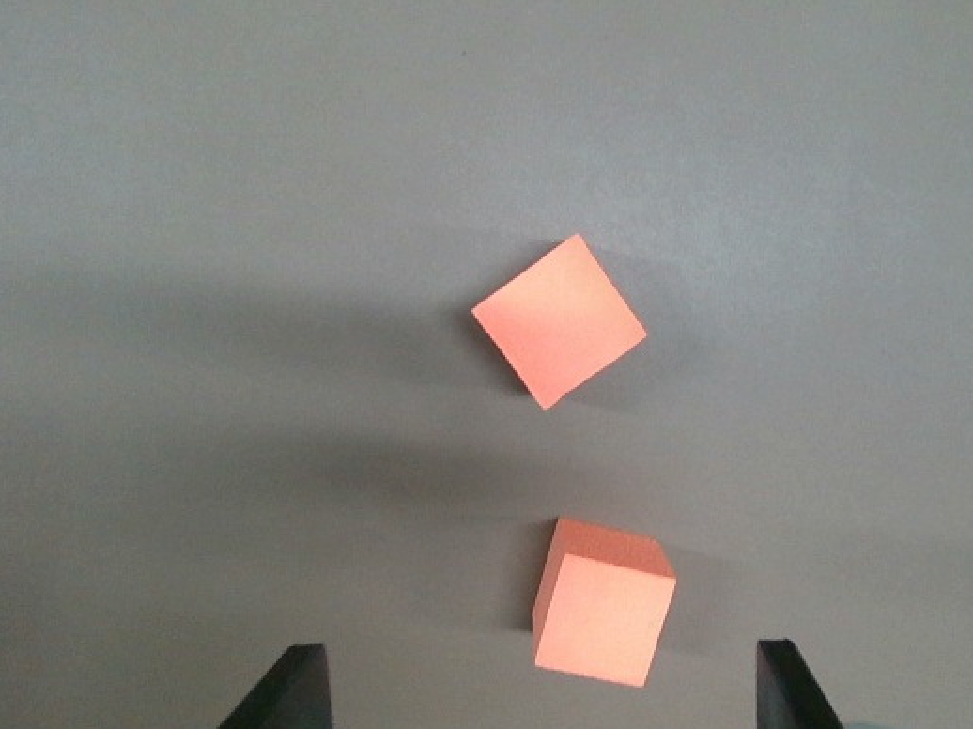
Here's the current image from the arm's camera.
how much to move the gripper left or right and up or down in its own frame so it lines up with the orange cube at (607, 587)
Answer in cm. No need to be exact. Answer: 2 right / 6 down
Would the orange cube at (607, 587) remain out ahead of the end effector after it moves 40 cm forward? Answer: Nope.
